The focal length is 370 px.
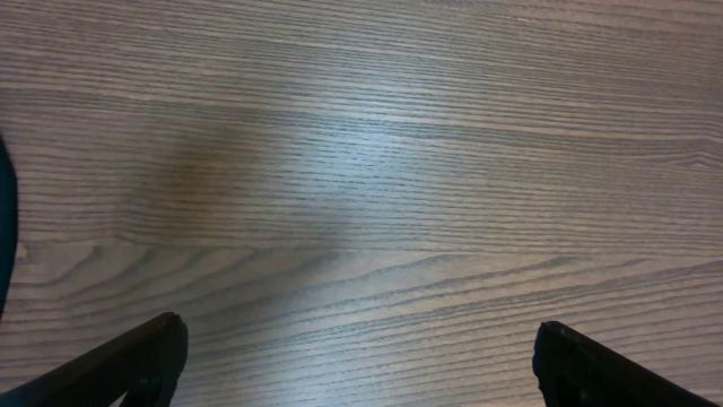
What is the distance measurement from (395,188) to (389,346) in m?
0.116

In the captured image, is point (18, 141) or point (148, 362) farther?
point (18, 141)

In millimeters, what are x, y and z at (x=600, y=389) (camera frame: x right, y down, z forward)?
(46, 36, 70)

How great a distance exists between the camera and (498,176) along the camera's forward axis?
10.68 inches

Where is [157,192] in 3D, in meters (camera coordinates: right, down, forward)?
(-0.127, -0.008, 0.226)

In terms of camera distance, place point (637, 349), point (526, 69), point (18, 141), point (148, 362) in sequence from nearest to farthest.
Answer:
point (148, 362)
point (18, 141)
point (526, 69)
point (637, 349)

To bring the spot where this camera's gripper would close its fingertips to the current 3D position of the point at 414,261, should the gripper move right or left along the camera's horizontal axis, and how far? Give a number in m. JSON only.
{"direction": "right", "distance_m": 0.038}

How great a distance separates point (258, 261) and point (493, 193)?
0.175m

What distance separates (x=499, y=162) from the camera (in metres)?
0.270

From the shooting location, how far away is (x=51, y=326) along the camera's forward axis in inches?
8.74

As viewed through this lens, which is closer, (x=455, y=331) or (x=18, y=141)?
(x=18, y=141)

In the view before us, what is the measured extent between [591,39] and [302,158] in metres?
0.235

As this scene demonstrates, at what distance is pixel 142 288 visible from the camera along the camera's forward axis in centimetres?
23.0

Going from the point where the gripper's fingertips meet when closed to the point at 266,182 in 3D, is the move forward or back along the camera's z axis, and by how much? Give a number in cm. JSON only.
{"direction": "forward", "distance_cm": 14.3}

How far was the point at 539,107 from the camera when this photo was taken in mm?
272

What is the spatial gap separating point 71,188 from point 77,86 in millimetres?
60

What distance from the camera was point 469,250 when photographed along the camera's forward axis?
0.895ft

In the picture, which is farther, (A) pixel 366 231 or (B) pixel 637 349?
(B) pixel 637 349

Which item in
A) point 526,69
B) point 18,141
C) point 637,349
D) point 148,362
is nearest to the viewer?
point 148,362

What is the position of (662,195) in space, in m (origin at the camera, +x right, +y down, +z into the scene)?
(0.251, -0.008, 0.303)

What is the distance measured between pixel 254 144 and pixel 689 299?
0.389m

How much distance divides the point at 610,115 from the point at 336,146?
218mm

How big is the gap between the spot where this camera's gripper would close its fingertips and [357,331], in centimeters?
17.7

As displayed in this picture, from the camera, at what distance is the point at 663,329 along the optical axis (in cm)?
31.9

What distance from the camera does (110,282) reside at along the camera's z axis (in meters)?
0.226

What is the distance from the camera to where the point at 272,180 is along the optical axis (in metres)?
0.239

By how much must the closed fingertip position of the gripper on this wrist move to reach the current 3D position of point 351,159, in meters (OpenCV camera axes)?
(-0.006, -0.064, 0.153)
